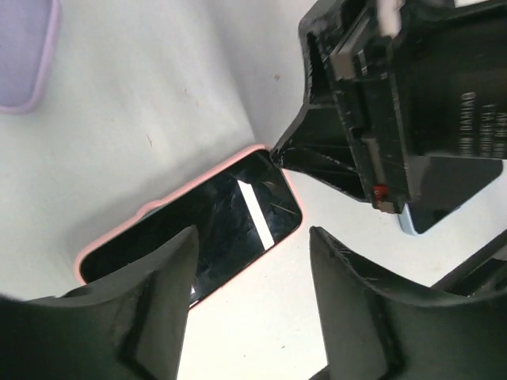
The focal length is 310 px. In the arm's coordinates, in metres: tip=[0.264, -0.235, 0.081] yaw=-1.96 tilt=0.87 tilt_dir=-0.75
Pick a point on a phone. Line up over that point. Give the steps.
Phone: at (242, 206)
Going straight down, the gripper lands at: (214, 210)
Gap right in the picture ≈ 0.020 m
Gap up in the picture ≈ 0.002 m
Picture right, in the arm's axes = (cos(yaw), sin(yaw)) = (cos(-1.96), sin(-1.96)) = (-0.379, -0.925)
Picture up, in the arm's axes = (-sin(yaw), cos(yaw)) = (0.925, -0.379)
Move = gap right × picture right + gap up × picture up = 0.020 × (-0.379, -0.925) + 0.002 × (0.925, -0.379) = (-0.006, -0.019) m
New position = tip + move = (0.264, -0.235) + (-0.006, -0.019) = (0.258, -0.254) m
Distance to move = √((-0.006)² + (-0.019)²) = 0.01992 m
Already lined up (within 0.02 m)? 0.01992 < 0.02, so yes
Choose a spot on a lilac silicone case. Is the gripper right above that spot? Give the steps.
Lilac silicone case: at (28, 21)
Going straight down, the gripper lands at: (214, 210)
Gap right in the picture ≈ -0.102 m
Gap up in the picture ≈ 0.113 m
Picture right, in the arm's axes = (cos(yaw), sin(yaw)) = (cos(-1.96), sin(-1.96)) = (-0.379, -0.925)
Picture up, in the arm's axes = (-sin(yaw), cos(yaw)) = (0.925, -0.379)
Move = gap right × picture right + gap up × picture up = -0.102 × (-0.379, -0.925) + 0.113 × (0.925, -0.379) = (0.143, 0.052) m
New position = tip + move = (0.264, -0.235) + (0.143, 0.052) = (0.407, -0.183) m
Distance to move = √(0.143² + 0.052²) = 0.152 m
Lined up (within 0.02 m)? 0.152 ≥ 0.02, so no
